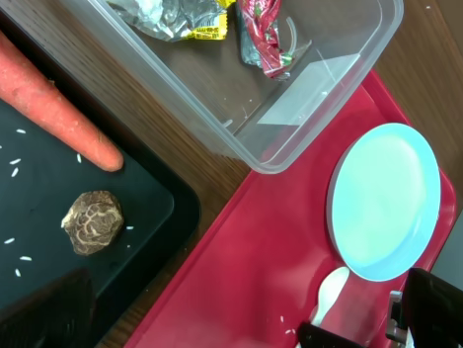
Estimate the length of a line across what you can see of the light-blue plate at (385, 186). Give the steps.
Actual span ≈ 18.4 cm
Edge pixels: (383, 125), (383, 280)
Span in pixels = 280 − 125 = 155 px
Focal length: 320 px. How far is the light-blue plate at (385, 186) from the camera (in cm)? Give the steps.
Distance from the camera = focal length × actual span / span in pixels = 320 × 18.4 / 155 = 38.0 cm
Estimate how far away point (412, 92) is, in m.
0.411
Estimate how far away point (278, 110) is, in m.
0.282
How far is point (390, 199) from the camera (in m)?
0.399
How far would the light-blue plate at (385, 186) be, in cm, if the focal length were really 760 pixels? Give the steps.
Distance from the camera = focal length × actual span / span in pixels = 760 × 18.4 / 155 = 90.2 cm
